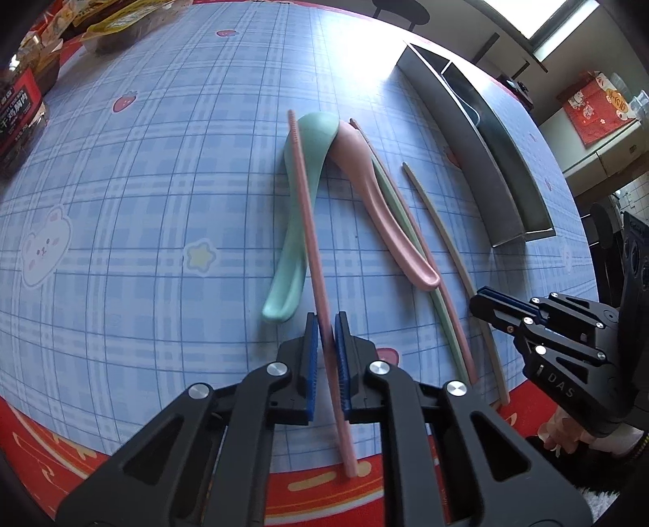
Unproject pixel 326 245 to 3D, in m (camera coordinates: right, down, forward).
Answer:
(0.001, -0.009, 0.147)

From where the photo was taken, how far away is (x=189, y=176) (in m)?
0.135

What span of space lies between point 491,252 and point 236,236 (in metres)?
0.210

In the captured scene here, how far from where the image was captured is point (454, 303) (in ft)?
0.531

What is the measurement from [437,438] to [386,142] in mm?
203

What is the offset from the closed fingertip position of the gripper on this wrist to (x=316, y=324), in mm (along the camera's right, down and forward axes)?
(-3, -6, -21)

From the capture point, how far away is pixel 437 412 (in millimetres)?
61

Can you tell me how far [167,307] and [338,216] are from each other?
115 millimetres

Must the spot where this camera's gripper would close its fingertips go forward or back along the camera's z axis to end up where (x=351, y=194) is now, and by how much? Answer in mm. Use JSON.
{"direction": "forward", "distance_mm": 32}

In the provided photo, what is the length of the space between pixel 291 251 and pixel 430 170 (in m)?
0.148

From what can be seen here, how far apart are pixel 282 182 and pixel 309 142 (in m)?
0.030

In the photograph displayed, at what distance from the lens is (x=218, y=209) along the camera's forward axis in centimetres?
13.5

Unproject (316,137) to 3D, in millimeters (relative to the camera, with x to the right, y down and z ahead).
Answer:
(-5, -75, 138)

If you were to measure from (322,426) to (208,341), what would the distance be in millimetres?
77

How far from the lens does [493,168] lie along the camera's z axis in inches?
6.70

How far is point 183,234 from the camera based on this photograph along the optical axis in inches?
4.91

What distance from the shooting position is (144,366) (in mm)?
98

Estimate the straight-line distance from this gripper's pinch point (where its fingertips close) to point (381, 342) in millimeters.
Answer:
37

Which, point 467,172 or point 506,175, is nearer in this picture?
point 467,172

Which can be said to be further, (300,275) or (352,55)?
(352,55)

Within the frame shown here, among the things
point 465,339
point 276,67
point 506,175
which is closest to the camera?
point 465,339

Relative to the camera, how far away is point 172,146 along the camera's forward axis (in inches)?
5.38

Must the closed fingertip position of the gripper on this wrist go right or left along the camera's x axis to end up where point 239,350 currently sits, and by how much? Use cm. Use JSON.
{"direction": "left", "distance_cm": 4.3}

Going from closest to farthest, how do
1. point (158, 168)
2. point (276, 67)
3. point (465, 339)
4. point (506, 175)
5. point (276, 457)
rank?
point (276, 457)
point (158, 168)
point (465, 339)
point (276, 67)
point (506, 175)

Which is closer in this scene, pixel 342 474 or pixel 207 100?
pixel 342 474

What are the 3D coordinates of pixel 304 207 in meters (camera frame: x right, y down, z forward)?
(-0.010, -0.027, 0.126)

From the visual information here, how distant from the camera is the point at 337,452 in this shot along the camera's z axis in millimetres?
113
